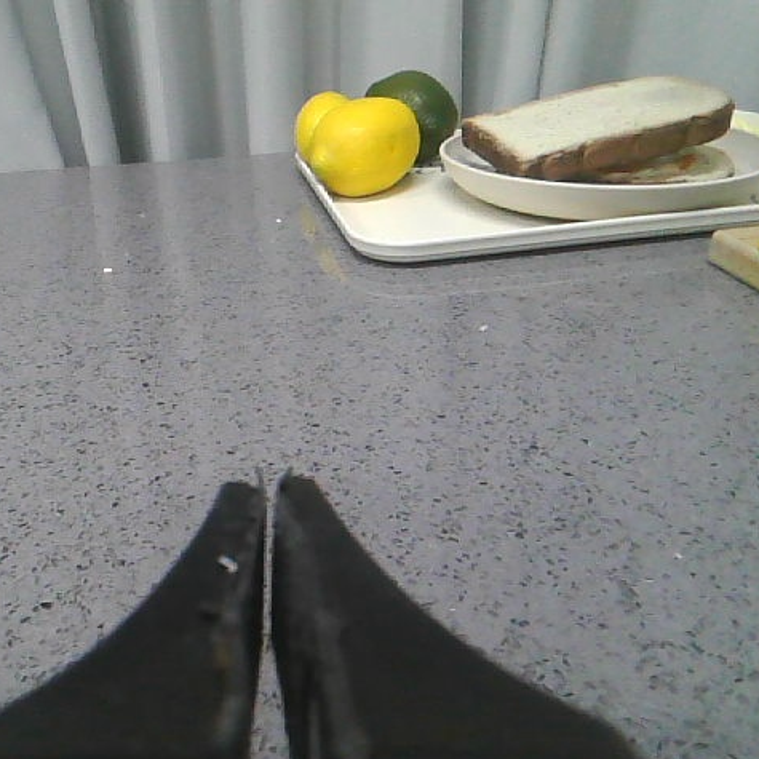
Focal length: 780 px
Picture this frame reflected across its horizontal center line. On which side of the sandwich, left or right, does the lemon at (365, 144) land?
left
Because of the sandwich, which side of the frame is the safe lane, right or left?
left
